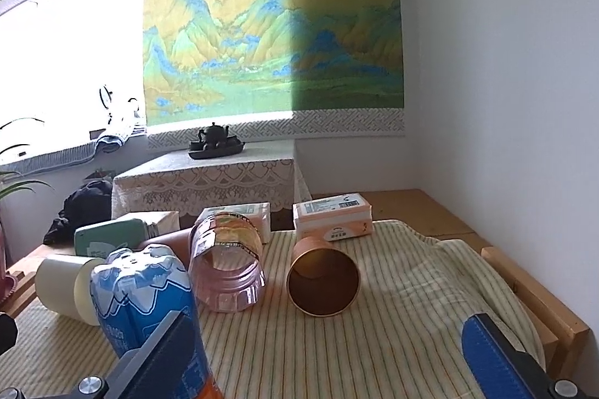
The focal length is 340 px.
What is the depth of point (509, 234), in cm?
104.8
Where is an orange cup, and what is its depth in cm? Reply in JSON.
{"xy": [323, 283], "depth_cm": 34.6}
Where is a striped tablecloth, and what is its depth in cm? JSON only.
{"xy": [354, 386], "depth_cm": 23.4}
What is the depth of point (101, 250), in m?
0.362
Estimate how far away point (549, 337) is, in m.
0.282
